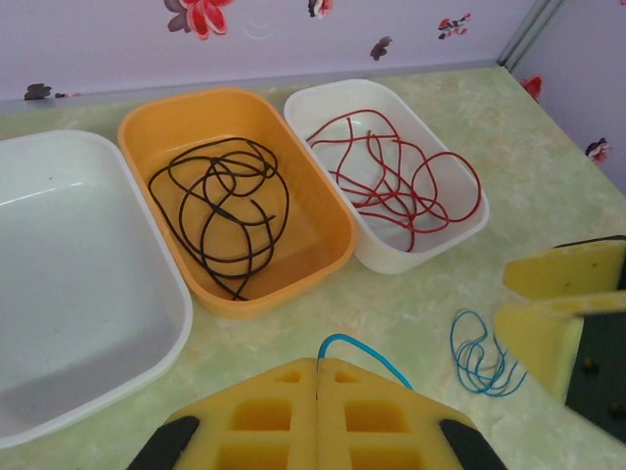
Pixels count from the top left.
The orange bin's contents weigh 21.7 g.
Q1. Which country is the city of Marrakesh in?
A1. Marrakesh is in Morocco.

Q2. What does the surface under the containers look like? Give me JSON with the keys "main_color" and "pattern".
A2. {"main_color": "pale green", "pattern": "marbled"}

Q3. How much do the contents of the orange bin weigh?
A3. 21.7 g

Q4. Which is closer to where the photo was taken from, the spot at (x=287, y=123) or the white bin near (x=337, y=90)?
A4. the spot at (x=287, y=123)

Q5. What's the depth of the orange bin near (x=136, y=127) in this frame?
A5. about 0.382m

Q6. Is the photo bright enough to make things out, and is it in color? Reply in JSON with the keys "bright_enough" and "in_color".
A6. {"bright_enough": true, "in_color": true}

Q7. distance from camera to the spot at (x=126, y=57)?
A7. about 0.467m

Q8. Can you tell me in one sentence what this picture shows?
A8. Yellow gripper fingers are over a pale green tabletop with an orange bin holding a black cable, a white bin holding a red cable, an empty white bin, and blue cable lying on the table.

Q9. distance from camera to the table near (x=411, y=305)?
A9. about 0.407m

